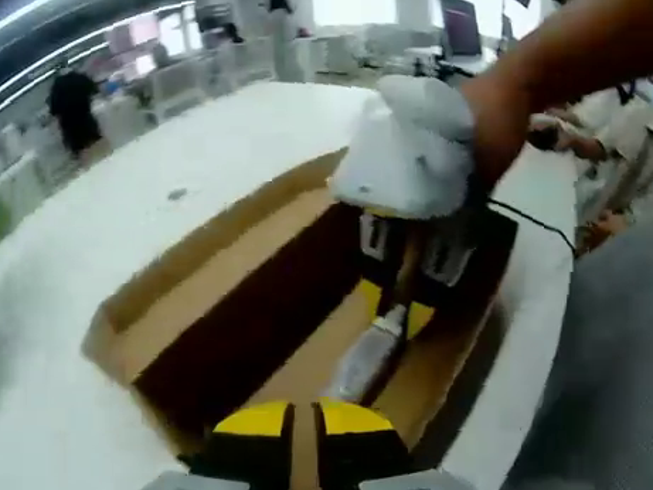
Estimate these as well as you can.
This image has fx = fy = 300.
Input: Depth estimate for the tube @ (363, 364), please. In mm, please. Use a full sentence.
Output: The depth of the tube @ (363, 364) is 212 mm.
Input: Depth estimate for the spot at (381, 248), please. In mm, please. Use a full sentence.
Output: The depth of the spot at (381, 248) is 230 mm.
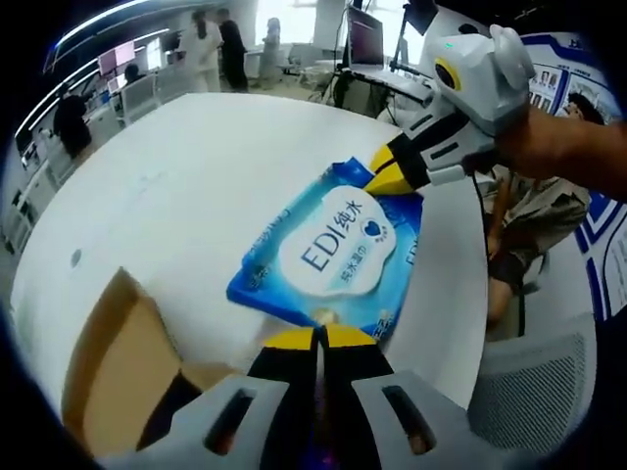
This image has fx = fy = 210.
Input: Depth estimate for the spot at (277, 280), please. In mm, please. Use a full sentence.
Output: The depth of the spot at (277, 280) is 127 mm.
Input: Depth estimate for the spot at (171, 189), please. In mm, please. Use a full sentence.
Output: The depth of the spot at (171, 189) is 267 mm.
